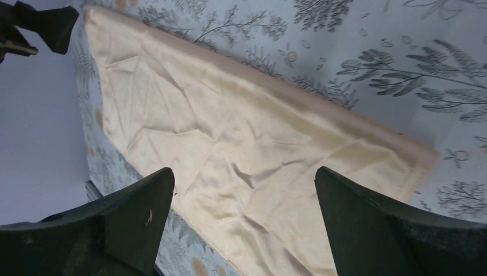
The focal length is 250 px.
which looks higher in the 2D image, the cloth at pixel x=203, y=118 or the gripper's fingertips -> the cloth at pixel x=203, y=118
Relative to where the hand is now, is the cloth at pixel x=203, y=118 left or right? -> left
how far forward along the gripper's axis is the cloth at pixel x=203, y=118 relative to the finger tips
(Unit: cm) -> about 11.7 cm
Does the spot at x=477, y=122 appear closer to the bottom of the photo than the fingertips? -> no
